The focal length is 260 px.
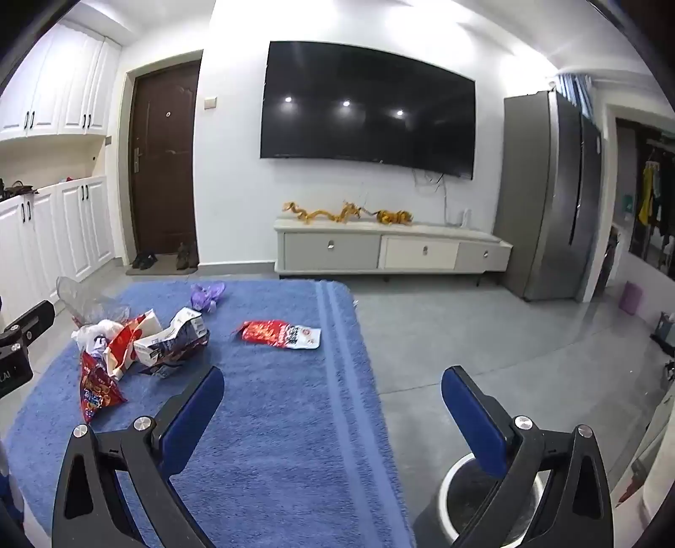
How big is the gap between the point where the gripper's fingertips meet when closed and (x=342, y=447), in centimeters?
16.3

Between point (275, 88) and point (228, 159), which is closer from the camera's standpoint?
point (275, 88)

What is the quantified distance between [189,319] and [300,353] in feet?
0.61

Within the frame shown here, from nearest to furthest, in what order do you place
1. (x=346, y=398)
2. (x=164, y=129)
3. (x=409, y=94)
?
1. (x=346, y=398)
2. (x=409, y=94)
3. (x=164, y=129)

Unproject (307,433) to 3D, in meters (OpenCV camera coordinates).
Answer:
(-0.029, 0.151, 0.251)

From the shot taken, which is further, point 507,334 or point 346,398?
point 507,334

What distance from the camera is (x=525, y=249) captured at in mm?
1584

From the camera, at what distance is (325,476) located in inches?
8.02

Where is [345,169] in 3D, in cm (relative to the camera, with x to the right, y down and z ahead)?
(7.7, -80.9, 156.1)

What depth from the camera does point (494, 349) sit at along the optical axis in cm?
112.7

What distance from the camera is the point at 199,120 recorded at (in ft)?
4.09

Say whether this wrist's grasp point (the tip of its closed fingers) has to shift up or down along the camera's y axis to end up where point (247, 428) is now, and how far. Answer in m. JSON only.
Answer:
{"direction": "down", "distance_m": 0.112}

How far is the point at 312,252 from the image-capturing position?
148.9cm

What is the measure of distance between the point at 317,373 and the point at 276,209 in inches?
58.16

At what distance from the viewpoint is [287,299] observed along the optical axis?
0.52 m

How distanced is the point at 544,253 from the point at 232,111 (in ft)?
7.69

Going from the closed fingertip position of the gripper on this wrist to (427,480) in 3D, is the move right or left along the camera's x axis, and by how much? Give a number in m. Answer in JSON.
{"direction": "right", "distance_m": 0.265}

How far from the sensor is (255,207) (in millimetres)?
1585

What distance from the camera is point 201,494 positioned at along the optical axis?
0.16 meters

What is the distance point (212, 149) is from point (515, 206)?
2270mm

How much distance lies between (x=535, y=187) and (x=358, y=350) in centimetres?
195.9

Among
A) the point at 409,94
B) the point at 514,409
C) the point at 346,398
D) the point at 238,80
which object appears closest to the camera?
the point at 346,398

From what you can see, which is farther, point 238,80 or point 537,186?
point 537,186

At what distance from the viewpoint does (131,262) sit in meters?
1.95

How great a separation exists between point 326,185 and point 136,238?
6.406 ft

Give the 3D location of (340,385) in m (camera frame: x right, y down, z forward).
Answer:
(0.008, 0.118, 0.319)

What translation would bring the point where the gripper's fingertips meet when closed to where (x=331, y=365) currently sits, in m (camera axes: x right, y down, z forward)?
(-0.004, 0.063, 0.224)
